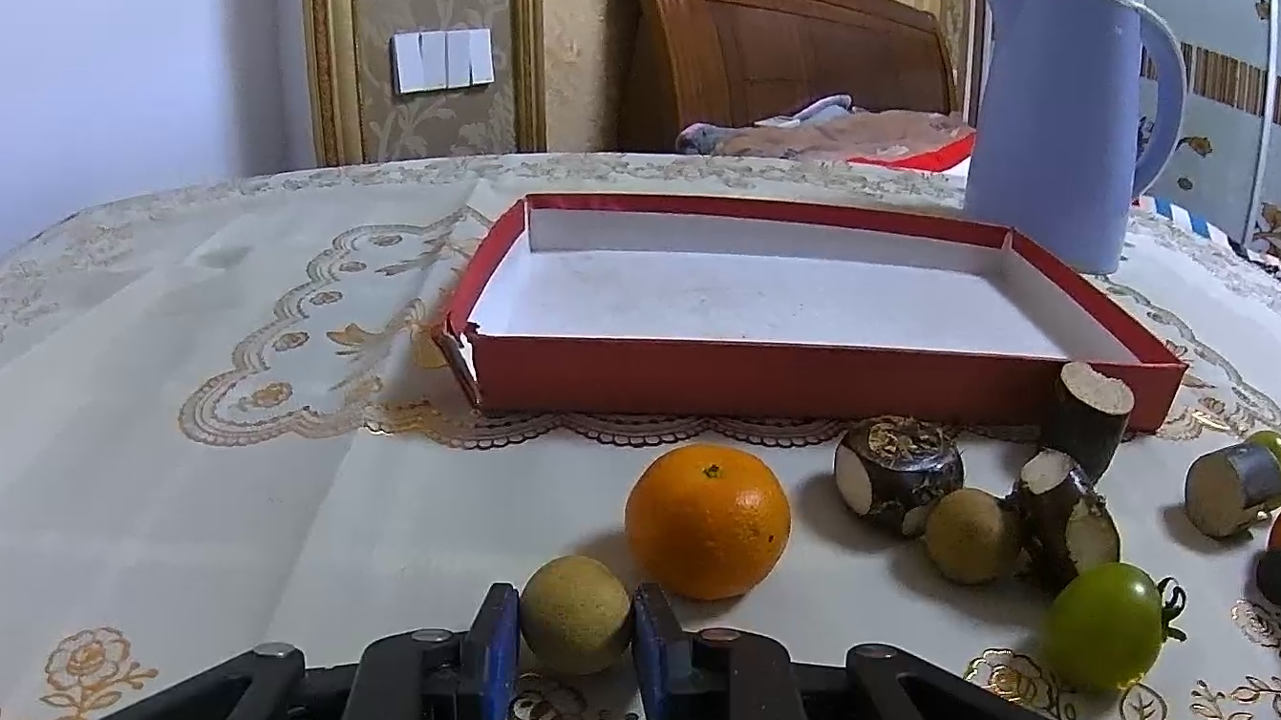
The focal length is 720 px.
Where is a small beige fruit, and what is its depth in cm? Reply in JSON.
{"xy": [572, 611], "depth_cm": 14.0}
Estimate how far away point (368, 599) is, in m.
0.181
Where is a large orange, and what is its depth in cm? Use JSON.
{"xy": [705, 517], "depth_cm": 17.0}
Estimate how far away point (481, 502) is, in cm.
21.7
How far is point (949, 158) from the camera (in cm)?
142.6
